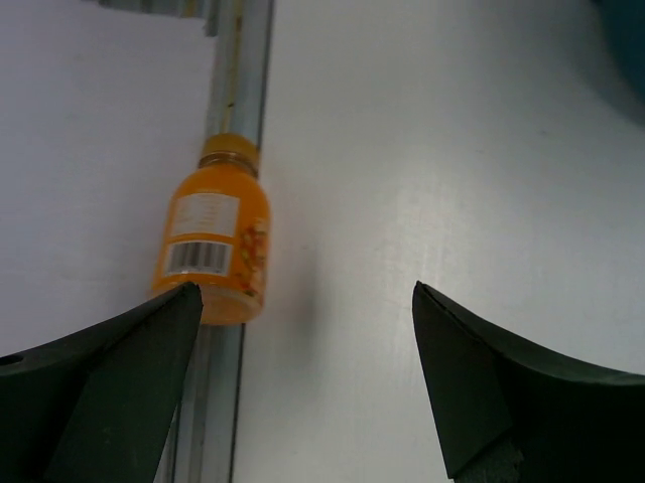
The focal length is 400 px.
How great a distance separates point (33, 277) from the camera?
27.1 centimetres

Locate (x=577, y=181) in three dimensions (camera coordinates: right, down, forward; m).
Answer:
(0.183, -0.047, 0.280)

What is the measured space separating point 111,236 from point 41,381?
23.4 cm

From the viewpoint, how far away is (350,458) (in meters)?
0.271

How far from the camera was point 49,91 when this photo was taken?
0.276 m

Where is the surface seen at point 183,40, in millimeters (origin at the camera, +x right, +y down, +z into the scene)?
(-99, -148, 280)

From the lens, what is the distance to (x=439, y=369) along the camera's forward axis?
11.5 centimetres

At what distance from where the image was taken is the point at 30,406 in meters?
0.062

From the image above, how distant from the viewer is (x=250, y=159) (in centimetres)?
26.0

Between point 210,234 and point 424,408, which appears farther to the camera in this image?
point 424,408

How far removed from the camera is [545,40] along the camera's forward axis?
0.927 ft

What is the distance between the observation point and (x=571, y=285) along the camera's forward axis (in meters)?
0.277

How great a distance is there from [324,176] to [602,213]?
0.658 ft

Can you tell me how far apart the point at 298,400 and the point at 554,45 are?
1.027ft

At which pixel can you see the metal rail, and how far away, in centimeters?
[242,59], 28.0 centimeters

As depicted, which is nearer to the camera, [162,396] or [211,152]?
[162,396]

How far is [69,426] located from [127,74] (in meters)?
0.274

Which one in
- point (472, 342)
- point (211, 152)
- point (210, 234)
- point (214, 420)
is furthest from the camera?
point (214, 420)
